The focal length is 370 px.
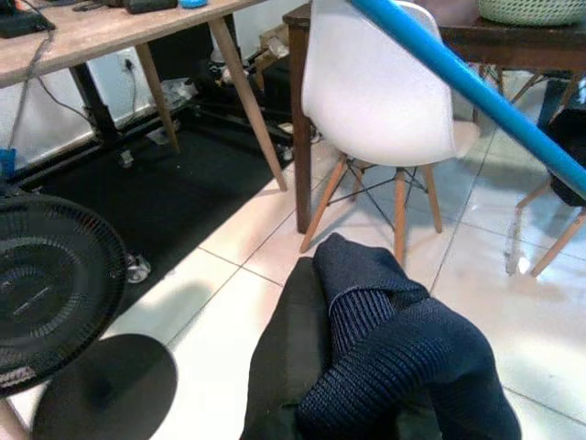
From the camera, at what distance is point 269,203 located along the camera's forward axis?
1.480 m

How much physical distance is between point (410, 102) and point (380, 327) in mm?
772

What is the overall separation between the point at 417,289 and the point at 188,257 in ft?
4.204

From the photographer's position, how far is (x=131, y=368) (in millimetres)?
970

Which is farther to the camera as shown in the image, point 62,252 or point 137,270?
point 137,270

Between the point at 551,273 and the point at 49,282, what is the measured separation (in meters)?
1.338

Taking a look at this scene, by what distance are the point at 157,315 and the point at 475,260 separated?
40.16 inches

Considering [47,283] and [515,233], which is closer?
[47,283]

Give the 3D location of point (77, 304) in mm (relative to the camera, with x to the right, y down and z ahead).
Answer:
(-426, 165, 728)

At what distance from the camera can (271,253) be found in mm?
1276

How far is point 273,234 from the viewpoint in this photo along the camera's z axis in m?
1.347

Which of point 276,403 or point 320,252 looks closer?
point 276,403

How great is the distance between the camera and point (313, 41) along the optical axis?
2.750 ft

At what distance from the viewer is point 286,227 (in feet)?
4.484

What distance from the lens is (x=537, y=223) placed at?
1.352 metres

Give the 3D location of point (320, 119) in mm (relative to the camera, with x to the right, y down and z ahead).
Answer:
(62, -255, 957)

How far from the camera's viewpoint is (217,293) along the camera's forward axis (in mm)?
1166
